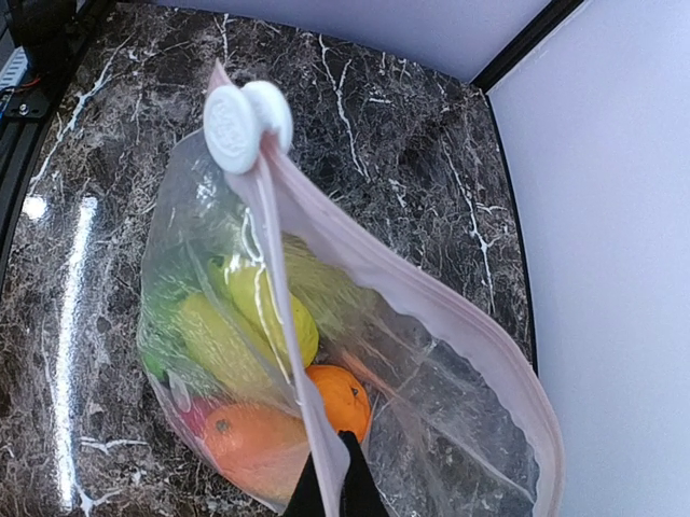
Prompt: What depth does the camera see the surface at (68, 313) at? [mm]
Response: approximately 305 millimetres

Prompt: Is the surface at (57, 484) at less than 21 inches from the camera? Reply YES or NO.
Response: YES

